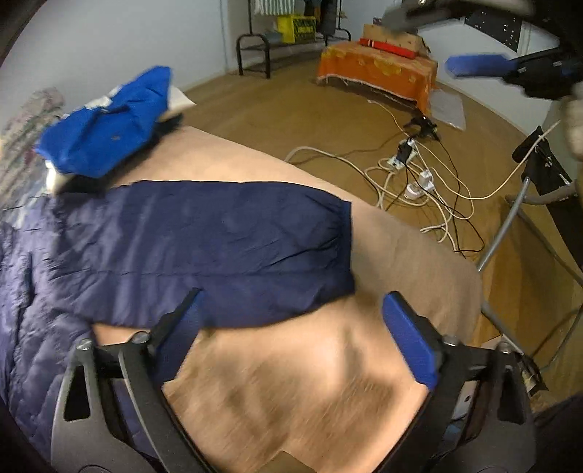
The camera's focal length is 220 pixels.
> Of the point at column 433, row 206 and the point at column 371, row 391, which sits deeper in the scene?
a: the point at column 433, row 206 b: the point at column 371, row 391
a
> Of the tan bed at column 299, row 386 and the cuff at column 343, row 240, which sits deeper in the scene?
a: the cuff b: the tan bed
a
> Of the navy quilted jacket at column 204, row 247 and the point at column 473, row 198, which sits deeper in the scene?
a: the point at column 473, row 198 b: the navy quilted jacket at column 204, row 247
a
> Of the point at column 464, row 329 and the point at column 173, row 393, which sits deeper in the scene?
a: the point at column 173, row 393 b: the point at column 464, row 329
b
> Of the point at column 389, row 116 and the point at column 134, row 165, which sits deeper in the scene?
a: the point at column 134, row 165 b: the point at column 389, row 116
b
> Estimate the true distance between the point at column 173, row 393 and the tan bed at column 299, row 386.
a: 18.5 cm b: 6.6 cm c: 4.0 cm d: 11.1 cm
d
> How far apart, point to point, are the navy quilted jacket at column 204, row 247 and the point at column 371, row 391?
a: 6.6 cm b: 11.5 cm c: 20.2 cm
c
